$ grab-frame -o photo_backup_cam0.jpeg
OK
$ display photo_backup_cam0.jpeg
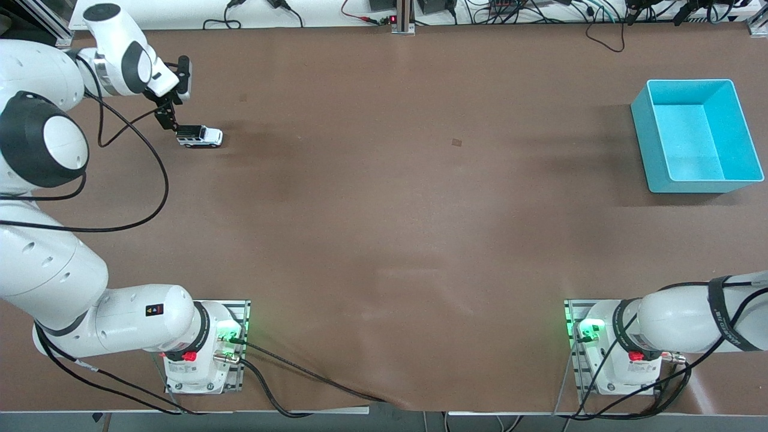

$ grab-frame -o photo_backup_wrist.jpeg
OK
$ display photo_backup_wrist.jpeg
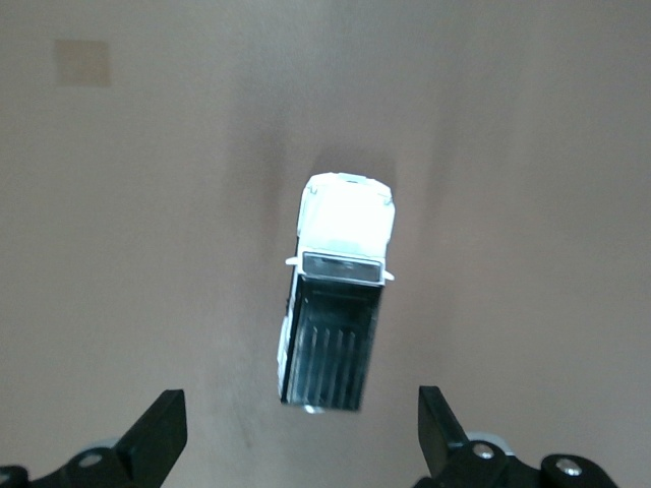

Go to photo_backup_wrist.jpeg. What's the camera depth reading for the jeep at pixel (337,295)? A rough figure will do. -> 0.20 m from the camera.
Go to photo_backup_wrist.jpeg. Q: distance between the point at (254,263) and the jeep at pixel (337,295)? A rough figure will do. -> Around 0.06 m.
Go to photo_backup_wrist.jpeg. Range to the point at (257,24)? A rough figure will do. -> The camera is 0.21 m from the point at (257,24).
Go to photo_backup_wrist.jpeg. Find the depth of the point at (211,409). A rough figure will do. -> Looks like 0.25 m.
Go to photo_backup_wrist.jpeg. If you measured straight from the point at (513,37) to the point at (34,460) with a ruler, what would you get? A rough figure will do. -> About 0.39 m apart.
